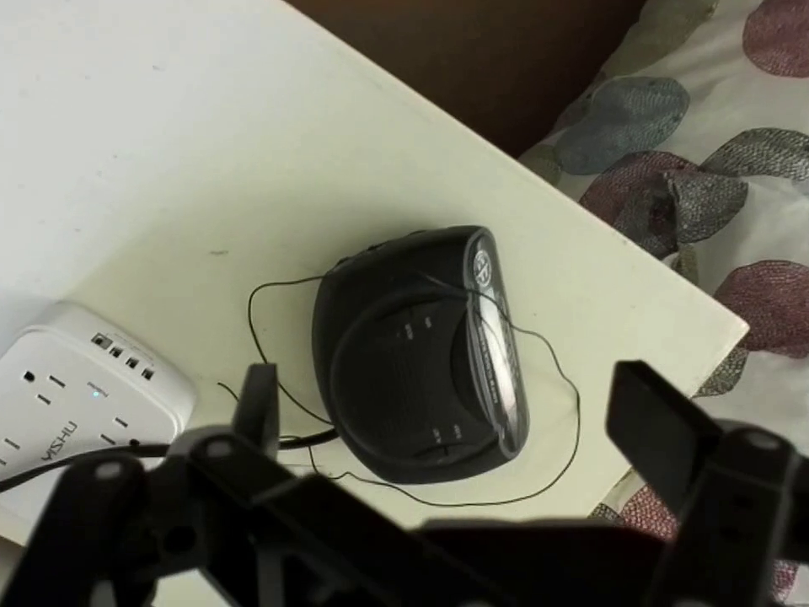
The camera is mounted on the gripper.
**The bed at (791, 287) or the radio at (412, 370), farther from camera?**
The bed.

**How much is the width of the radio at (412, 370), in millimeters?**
106 mm.

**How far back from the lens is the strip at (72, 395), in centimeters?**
32 cm.

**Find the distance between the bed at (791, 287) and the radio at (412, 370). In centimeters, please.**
44 cm.

